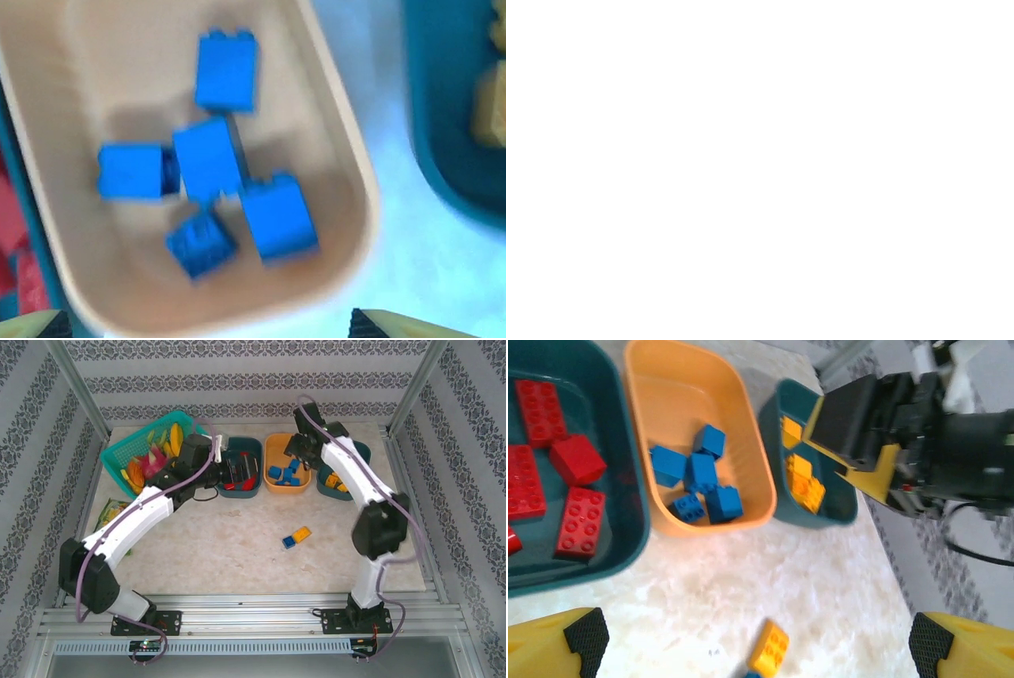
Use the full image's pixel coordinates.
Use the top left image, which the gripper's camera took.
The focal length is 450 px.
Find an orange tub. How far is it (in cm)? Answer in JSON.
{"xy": [16, 55], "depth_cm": 26.6}
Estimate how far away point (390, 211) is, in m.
0.25
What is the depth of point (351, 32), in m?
0.26
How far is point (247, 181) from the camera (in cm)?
25.3
